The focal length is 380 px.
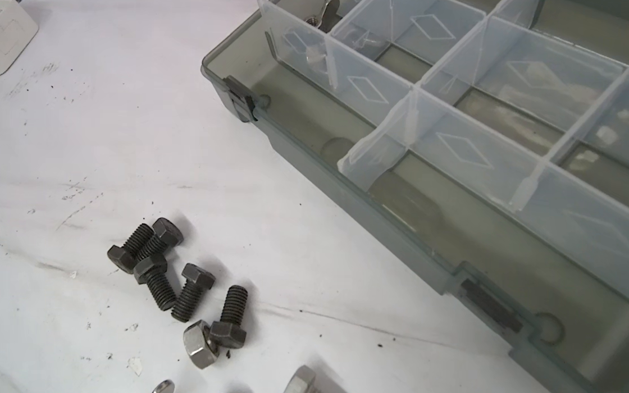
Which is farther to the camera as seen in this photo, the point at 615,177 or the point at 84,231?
the point at 84,231

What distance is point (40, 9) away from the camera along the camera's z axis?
46.8 cm

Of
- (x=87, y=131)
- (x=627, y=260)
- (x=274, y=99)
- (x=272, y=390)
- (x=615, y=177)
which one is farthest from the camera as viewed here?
(x=87, y=131)

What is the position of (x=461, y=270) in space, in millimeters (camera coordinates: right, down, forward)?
(65, 32, 182)

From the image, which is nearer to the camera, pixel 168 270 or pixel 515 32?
pixel 515 32

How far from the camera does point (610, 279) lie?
0.695 ft

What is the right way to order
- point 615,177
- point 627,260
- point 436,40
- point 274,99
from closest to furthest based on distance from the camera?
1. point 627,260
2. point 615,177
3. point 436,40
4. point 274,99

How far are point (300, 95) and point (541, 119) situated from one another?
0.550 feet

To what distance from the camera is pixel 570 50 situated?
0.718ft

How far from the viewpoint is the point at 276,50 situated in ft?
1.071

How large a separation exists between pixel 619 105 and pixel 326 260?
0.570ft

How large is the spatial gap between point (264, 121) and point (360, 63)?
0.227 ft

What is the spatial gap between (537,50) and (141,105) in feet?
1.023

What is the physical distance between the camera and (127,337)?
0.245 metres

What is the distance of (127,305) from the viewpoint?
0.840ft

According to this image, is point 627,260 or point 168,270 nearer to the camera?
point 627,260

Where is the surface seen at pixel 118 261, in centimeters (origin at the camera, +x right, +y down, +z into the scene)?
(-13.9, 4.3, 25.0)

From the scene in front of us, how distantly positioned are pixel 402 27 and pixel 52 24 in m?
0.431

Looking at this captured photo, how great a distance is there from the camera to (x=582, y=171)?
0.248 metres

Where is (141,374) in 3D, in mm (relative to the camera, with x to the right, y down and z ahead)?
(-115, 110, 232)

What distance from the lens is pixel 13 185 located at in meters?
0.331

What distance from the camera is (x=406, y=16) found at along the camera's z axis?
286mm

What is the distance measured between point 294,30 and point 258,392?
230mm
